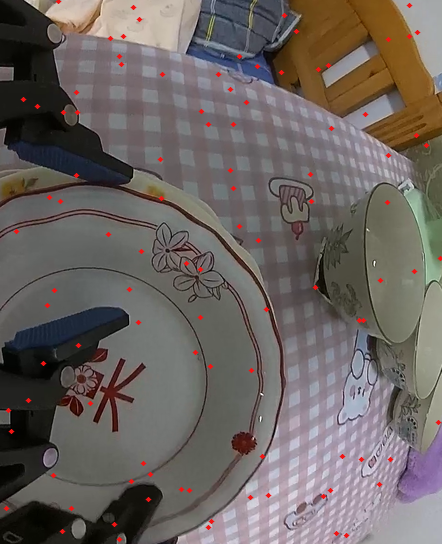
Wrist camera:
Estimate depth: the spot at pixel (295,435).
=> Maybe 22.0 cm.
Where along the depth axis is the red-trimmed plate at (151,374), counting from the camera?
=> About 13.4 cm.
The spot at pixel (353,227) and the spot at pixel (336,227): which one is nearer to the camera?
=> That would be the spot at pixel (353,227).
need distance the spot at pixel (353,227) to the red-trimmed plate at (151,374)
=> The distance is about 15.2 cm.
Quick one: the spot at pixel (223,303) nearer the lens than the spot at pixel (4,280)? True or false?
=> false
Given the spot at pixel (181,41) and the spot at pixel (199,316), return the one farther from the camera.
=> The more distant is the spot at pixel (181,41).
